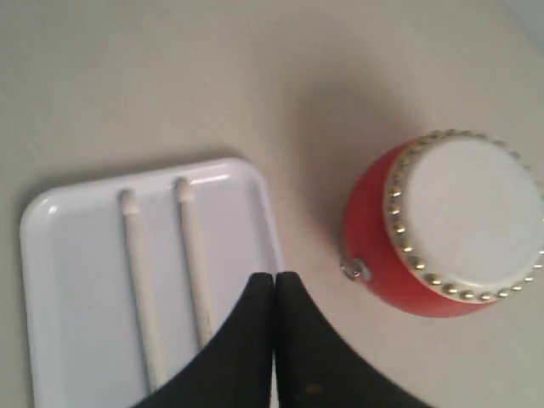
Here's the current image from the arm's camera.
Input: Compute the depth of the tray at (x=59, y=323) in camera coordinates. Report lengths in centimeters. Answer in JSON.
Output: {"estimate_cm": 31.5}
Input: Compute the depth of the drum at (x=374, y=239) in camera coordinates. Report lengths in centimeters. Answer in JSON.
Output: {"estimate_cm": 29.3}
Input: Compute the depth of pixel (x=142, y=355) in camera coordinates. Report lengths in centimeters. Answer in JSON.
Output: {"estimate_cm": 32.0}
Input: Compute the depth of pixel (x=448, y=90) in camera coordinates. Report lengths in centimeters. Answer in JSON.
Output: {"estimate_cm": 43.4}
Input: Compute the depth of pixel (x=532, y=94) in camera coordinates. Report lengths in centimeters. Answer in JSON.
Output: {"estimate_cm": 44.9}
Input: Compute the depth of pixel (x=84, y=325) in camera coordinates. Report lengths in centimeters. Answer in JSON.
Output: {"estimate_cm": 31.8}
